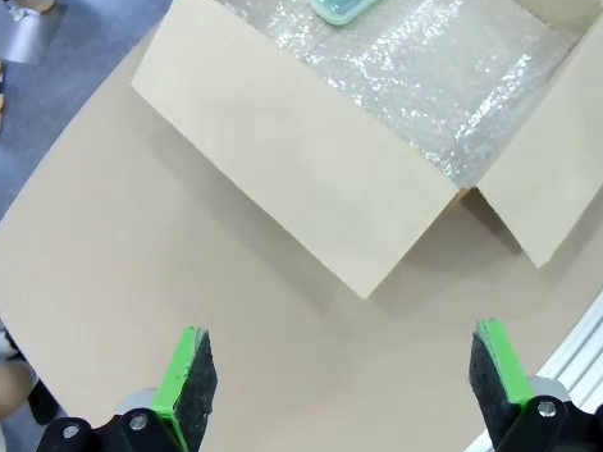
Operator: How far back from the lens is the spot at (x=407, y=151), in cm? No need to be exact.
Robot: Somewhere near 36 cm.
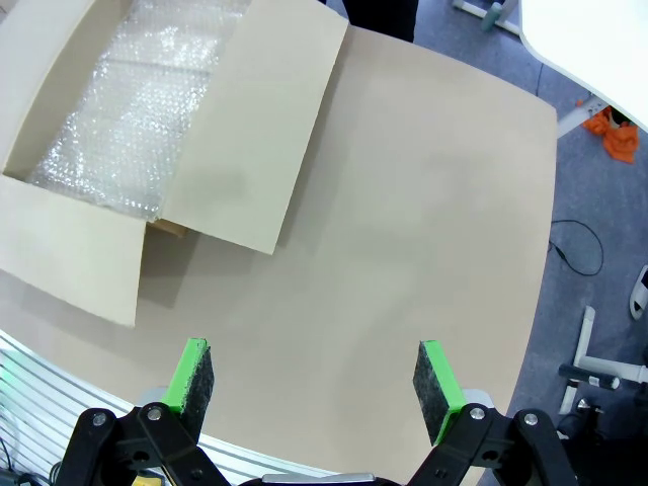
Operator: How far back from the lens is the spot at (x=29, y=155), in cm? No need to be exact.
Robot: Somewhere near 37 cm.
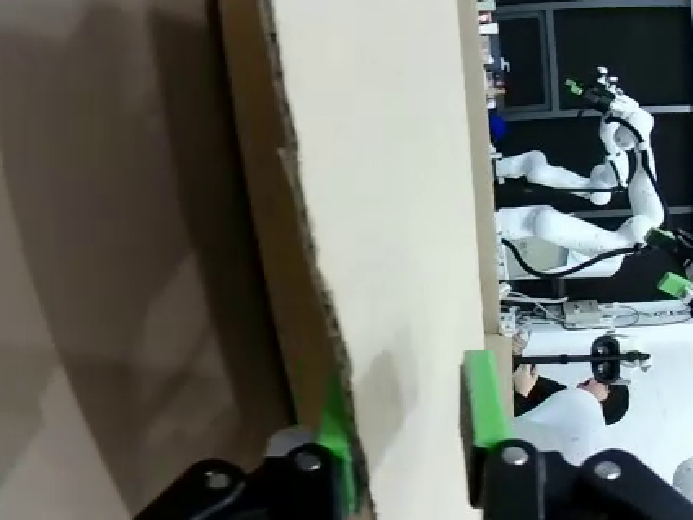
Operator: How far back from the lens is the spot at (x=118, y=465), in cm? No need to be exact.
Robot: Somewhere near 16 cm.
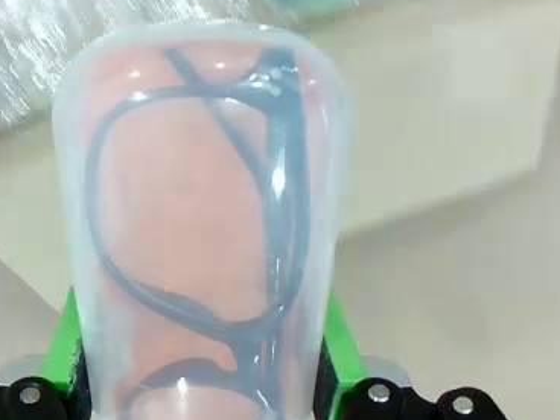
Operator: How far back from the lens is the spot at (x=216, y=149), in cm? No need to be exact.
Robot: Somewhere near 12 cm.
